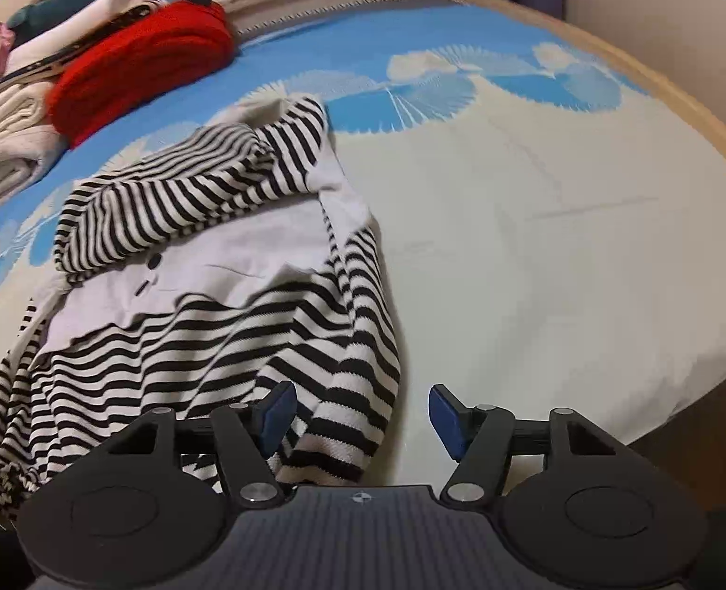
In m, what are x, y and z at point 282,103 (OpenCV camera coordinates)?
(-0.115, -0.278, 0.444)

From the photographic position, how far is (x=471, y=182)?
12.07 inches

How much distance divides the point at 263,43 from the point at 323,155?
803 millimetres

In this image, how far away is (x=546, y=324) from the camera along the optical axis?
21.3 cm

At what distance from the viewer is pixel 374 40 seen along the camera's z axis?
0.640 m

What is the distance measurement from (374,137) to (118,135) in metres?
0.706

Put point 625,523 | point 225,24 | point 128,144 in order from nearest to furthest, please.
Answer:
point 625,523 → point 128,144 → point 225,24

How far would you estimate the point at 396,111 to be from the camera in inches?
16.19

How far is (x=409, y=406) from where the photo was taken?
199 millimetres

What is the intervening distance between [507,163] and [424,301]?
0.617 ft

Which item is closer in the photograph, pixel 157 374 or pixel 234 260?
pixel 157 374

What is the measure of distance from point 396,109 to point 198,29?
67.5cm

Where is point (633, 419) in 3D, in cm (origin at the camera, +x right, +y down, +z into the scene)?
(17.2, 7.7, 16.3)

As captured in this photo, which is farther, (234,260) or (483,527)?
(234,260)

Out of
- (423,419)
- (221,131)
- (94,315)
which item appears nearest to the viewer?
(423,419)

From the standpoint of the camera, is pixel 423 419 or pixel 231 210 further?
pixel 231 210

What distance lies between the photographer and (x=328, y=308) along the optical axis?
0.235 meters

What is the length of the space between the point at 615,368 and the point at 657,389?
0.127ft

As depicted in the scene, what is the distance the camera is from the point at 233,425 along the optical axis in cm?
8.1

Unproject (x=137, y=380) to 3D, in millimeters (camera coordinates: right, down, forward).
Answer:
(-178, 65, 230)

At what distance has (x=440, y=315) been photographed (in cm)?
23.1

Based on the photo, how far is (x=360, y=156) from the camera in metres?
0.359

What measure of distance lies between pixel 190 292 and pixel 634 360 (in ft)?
1.083
